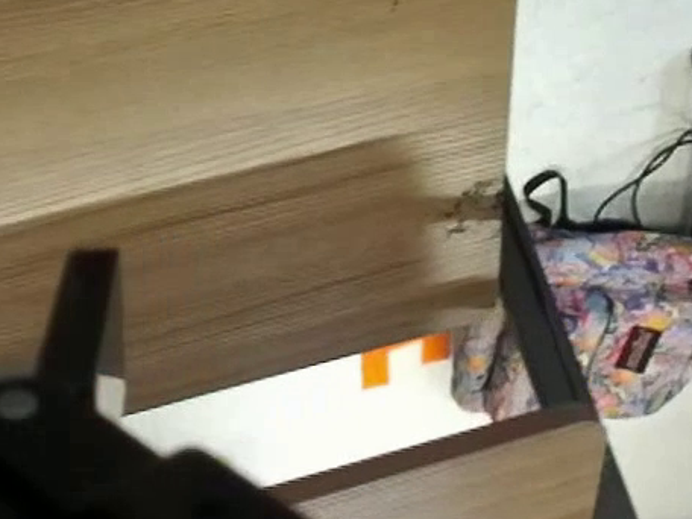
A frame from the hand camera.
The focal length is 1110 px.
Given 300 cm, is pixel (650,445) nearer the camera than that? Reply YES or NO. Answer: YES.
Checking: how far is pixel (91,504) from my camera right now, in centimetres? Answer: Approx. 9 cm.
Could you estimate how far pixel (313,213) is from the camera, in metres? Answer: Approx. 0.61 m.
